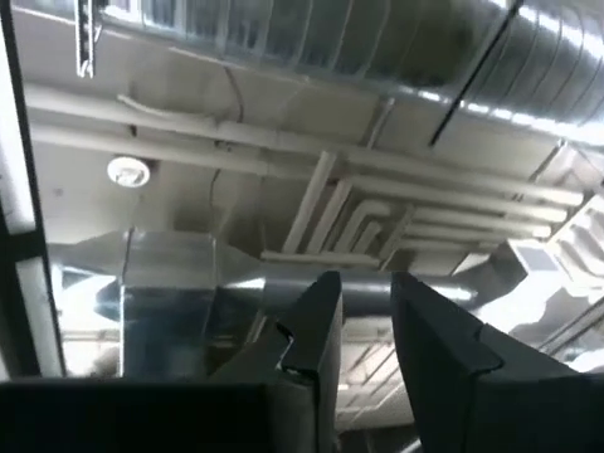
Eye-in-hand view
Query: Say the depth of the spot at <161, 140>.
Result: 6.4 feet
Query: i need the depth for the spot at <506, 157>
Result: 7.4 feet
Query: Which is nearer in depth, the spot at <135, 63> or the spot at <324, 220>?
Result: The spot at <135, 63>
Query: in the picture how much farther away the spot at <366, 397> is than the spot at <571, 57>
Result: 11.1 feet
Query: For this image, determine the depth of the spot at <310, 266>.
Result: 8.3 feet
